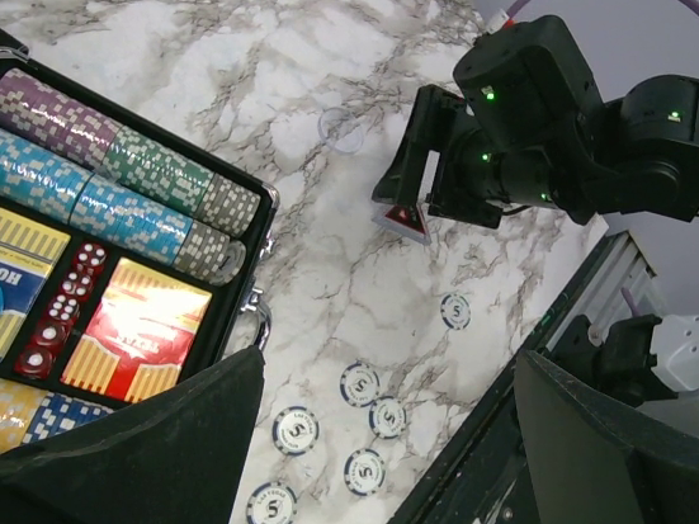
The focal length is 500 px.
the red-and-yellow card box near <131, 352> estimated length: 9.0 cm
